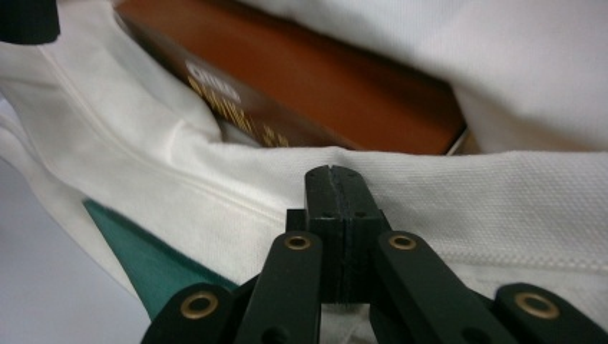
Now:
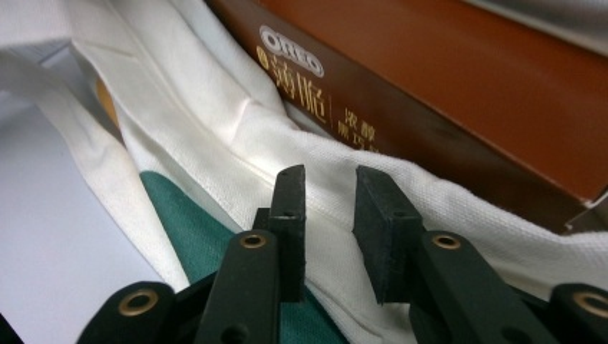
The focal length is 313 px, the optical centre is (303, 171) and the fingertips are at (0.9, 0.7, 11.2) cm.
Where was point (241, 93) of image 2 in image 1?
[173, 118]
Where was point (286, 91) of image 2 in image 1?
[219, 112]
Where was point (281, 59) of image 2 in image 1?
[208, 87]
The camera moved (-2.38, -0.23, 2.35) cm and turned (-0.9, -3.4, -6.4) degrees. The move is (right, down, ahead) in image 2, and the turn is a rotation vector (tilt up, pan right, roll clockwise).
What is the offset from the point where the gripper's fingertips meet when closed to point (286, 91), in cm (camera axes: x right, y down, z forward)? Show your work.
Match in image 1: (219, 112)
Lens distortion: small
Corrected for the turn = (219, 112) rotated by (0.9, 3.4, 6.4) degrees = (246, 100)
Disparity in x = 246 − 286 = -40 px
Pixels from centre = 246 − 303 = -57 px
Depth = (focal length × move right − pixels from centre × move ahead) / disparity = (313 × (-2.38) − (-57) × 2.35) / (-40) = (-744.94 − (-133.95)) / (-40) = -610.99 / (-40) = 15.3 cm
Right of the camera = (x − centre x) × depth / focal length = (286 − 303) × 15.3 / 313 = -0.8 cm
Down from the camera = (y − centre y) × depth / focal length = (91 − 171) × 15.3 / 313 = -3.9 cm
Offset = (right, down, depth) − fingertips = (-0.8, -3.9, 15.3) − (0.9, 0.7, 11.2) = (-1.7, -4.6, 4.1) cm
Between the fingers? no
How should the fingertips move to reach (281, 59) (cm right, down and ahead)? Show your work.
Match in image 1: (208, 87)
Lens distortion: small
Corrected for the turn = (208, 87) rotated by (0.9, 3.4, 6.4) degrees = (238, 74)
Disparity in x = 238 − 281 = -43 px
Pixels from centre = 238 − 303 = -65 px
Depth = (focal length × move right − pixels from centre × move ahead) / disparity = (313 × (-2.38) − (-65) × 2.35) / (-43) = (-744.94 − (-152.75)) / (-43) = -592.19 / (-43) = 13.8 cm
Right of the camera = (x − centre x) × depth / focal length = (281 − 303) × 13.8 / 313 = -1.0 cm
Down from the camera = (y − centre y) × depth / focal length = (59 − 171) × 13.8 / 313 = -4.9 cm
Offset = (right, down, depth) − fingertips = (-1.0, -4.9, 13.8) − (0.9, 0.7, 11.2) = (-1.9, -5.6, 2.6) cm
Between the fingers? no
